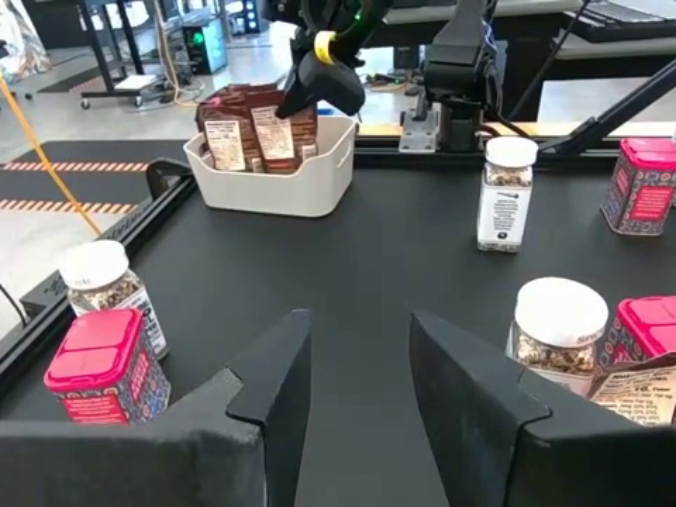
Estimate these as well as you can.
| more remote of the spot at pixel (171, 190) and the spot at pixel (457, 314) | the spot at pixel (171, 190) |
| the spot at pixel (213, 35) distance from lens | 483.5 cm |
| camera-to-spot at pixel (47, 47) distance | 542.0 cm |
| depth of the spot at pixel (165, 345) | 37.4 cm |
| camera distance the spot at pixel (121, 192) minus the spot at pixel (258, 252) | 215.6 cm |
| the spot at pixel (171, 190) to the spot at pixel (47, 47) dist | 635.7 cm |
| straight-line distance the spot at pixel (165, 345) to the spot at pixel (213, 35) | 520.9 cm |
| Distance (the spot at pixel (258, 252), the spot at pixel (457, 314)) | 22.2 cm |
